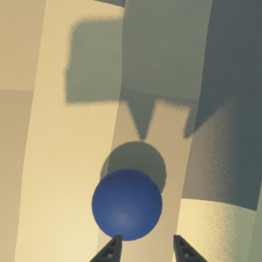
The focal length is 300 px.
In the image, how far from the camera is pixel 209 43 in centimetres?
20.0

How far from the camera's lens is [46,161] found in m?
0.204

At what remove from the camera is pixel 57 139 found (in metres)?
0.203

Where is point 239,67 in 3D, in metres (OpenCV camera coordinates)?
(0.073, -0.042, 0.201)

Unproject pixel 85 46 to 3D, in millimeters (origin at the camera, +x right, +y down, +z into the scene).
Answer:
(-30, -55, 200)

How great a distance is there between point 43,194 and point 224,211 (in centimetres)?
12.4

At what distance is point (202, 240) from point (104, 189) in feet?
0.281

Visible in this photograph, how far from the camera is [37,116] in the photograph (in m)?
0.202

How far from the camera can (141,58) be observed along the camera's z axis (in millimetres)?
200

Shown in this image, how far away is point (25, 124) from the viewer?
20.2cm

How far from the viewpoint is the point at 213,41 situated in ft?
0.657

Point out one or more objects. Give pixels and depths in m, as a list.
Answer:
- ball [126,203]: 0.163 m

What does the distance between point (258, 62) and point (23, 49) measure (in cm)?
15.6

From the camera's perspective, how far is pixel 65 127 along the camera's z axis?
0.665 feet
